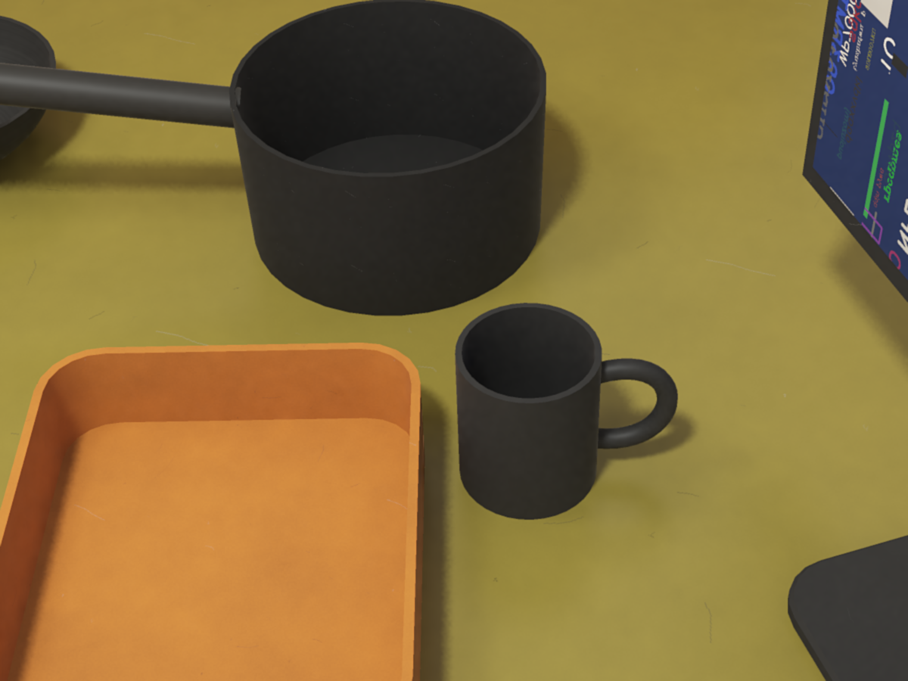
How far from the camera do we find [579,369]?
0.751 meters

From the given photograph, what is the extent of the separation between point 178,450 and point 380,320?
13.6cm

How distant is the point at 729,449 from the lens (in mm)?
777

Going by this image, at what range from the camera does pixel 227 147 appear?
97.5 centimetres

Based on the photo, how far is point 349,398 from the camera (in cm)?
78.7

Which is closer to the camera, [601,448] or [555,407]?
[555,407]

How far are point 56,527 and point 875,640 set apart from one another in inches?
14.78

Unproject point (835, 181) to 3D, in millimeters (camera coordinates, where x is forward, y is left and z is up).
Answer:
(735, -176, 74)

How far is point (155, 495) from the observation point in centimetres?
76.2

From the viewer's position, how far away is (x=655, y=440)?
78.3 centimetres

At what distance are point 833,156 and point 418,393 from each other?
0.220 m

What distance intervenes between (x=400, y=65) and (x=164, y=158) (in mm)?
156

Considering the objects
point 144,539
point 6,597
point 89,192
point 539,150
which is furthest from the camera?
point 89,192

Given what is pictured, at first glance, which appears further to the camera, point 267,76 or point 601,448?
point 267,76

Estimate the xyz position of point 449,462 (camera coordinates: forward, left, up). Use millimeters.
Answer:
(776, 2, -60)

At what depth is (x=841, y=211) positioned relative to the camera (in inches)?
29.04

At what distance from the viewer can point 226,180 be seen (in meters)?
0.950
